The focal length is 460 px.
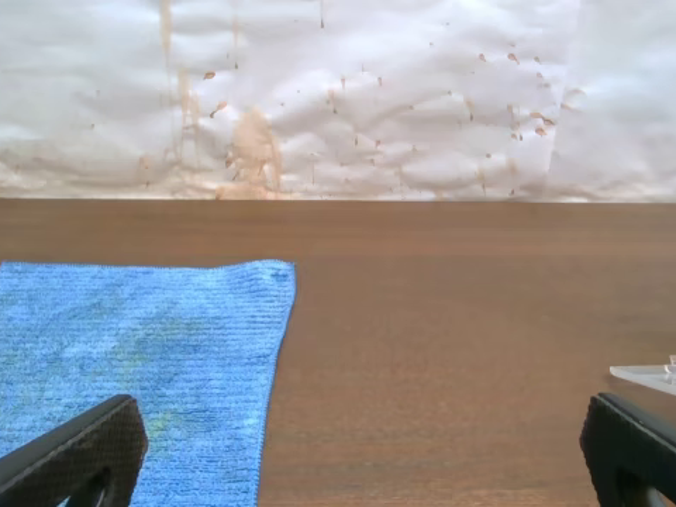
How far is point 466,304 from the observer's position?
414 mm

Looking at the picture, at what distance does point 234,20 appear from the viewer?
20.58 inches

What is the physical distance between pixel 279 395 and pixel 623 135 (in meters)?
0.541

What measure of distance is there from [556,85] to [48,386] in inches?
23.66

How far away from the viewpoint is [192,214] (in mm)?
575

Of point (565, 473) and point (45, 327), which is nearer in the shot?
point (565, 473)

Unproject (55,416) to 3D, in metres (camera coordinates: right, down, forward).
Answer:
(-0.188, 0.108, 0.307)

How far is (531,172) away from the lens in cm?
59.5

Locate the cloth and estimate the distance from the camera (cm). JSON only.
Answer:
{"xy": [96, 369], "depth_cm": 34.3}

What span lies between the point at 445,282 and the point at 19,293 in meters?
0.399

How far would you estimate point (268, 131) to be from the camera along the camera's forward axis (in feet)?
1.897

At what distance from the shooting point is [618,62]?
0.535 metres

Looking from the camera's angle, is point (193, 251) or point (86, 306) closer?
point (86, 306)

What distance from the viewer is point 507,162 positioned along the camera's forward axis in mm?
589

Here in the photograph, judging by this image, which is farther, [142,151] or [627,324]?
[142,151]

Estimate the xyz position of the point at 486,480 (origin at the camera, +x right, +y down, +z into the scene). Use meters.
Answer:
(0.088, 0.134, 0.265)

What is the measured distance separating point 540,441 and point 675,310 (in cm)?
22.2

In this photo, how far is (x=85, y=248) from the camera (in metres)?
0.504
